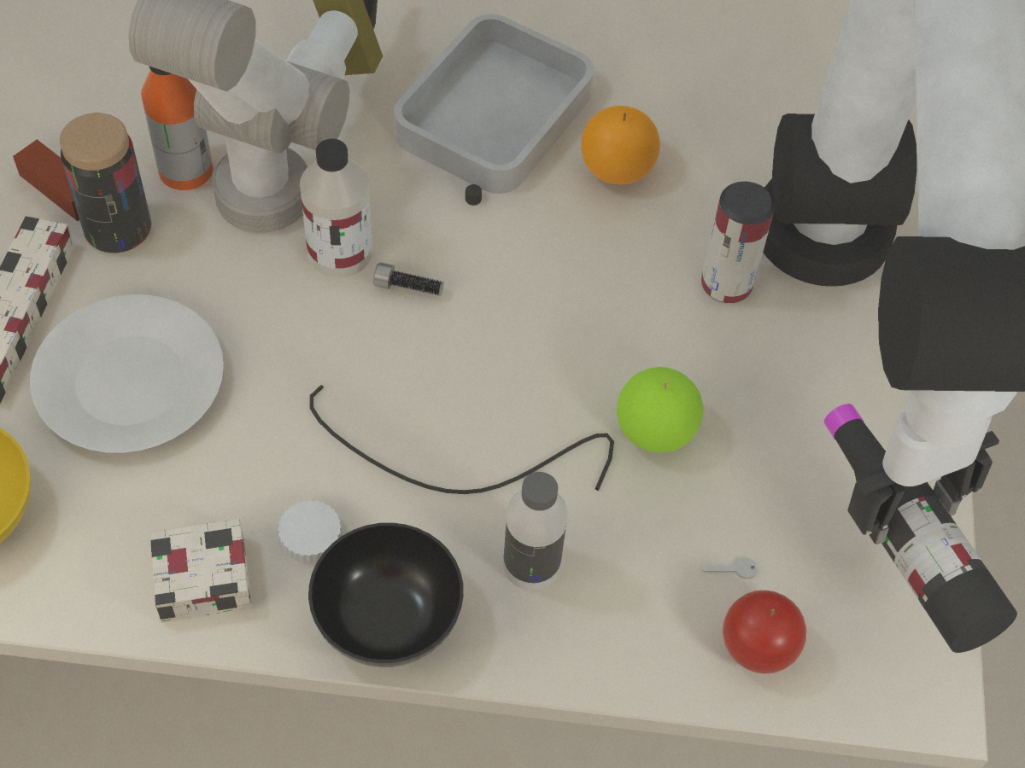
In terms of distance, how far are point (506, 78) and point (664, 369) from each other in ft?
1.50

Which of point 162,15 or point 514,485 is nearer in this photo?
point 162,15

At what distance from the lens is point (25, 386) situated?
1512 millimetres

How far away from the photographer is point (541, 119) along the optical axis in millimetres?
1722

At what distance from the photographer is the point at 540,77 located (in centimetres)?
175.6

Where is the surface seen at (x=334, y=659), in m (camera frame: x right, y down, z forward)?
(-0.155, 0.239, 1.372)

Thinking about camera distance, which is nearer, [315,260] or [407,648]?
[407,648]

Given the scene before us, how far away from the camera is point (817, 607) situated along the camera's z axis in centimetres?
141.7

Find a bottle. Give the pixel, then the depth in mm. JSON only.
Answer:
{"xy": [535, 533], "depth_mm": 1329}

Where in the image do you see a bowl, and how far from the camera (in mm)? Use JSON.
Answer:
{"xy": [386, 594], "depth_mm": 1403}

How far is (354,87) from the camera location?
5.713 ft

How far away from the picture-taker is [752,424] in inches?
59.86

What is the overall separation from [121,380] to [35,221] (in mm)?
197

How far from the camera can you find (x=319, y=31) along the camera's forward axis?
1.61 meters

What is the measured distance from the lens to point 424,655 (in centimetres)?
133.2

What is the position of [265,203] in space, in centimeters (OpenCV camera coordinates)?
(-25.1, -18.3, 160.2)

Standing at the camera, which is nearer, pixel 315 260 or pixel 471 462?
pixel 471 462

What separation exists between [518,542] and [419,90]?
0.58m

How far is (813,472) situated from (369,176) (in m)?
0.56
